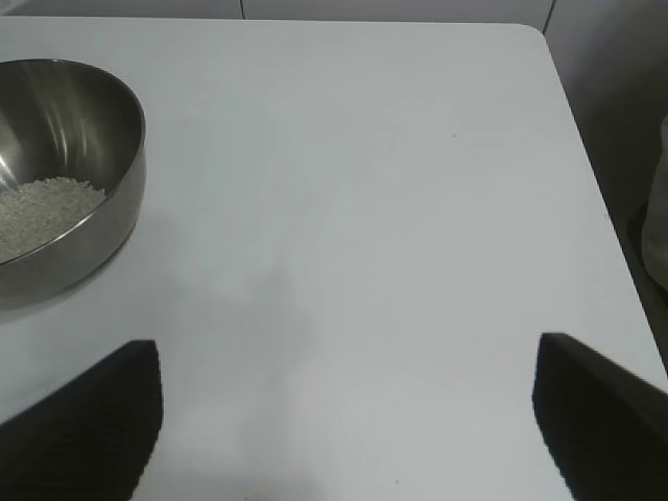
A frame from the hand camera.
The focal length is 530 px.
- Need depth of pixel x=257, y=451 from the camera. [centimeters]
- Approximately 32.1 centimeters.
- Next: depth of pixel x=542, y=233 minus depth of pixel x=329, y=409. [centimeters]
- About 10.2 centimeters.
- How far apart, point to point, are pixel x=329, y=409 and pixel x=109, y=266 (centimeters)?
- approx 20.3 centimeters
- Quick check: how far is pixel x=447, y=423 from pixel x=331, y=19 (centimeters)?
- Best guess: 54.1 centimeters.
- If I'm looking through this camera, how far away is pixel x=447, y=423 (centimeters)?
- The depth is 33.5 centimeters.
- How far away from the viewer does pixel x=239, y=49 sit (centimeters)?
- The depth is 61.9 centimeters.
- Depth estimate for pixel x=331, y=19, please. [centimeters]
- About 69.3 centimeters from the camera.
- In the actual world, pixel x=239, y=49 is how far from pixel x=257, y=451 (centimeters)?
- It comes to 46.0 centimeters.
